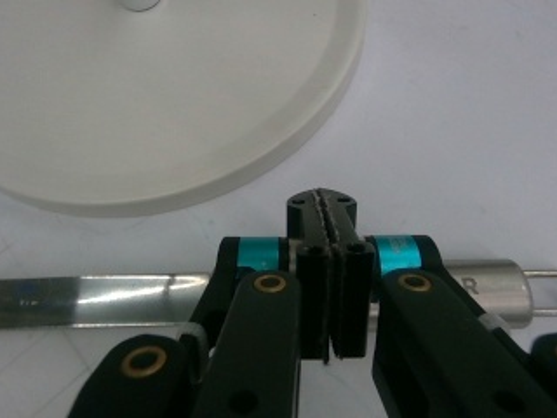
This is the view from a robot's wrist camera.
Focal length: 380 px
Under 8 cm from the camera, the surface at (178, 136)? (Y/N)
N
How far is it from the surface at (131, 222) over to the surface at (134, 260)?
1.6 cm
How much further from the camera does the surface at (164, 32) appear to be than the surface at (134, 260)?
2.8 cm
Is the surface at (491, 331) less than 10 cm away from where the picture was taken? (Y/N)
Y
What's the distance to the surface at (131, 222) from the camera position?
14.6 cm
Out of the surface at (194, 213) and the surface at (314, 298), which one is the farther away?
the surface at (194, 213)
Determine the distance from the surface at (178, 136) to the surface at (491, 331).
12.2 cm
